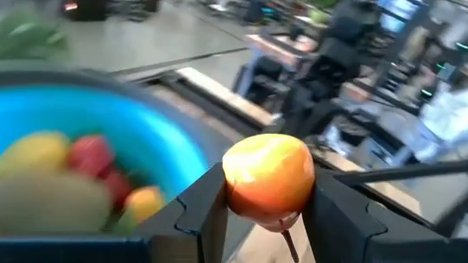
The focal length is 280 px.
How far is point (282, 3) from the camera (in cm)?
433.2
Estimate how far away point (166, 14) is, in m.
4.697
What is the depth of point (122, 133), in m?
0.253
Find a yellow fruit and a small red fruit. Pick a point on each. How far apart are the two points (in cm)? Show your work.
Yellow fruit: at (37, 153), depth ≈ 18.0 cm
Small red fruit: at (91, 153), depth ≈ 20.4 cm
Offset in the image plane ≈ 2.3 cm
Depth offset = 20.4 - 18.0 = 2.4 cm
Total distance = √(offset in the image plane² + depth offset²) = √(2.3² + 2.4²) = 3.3 cm
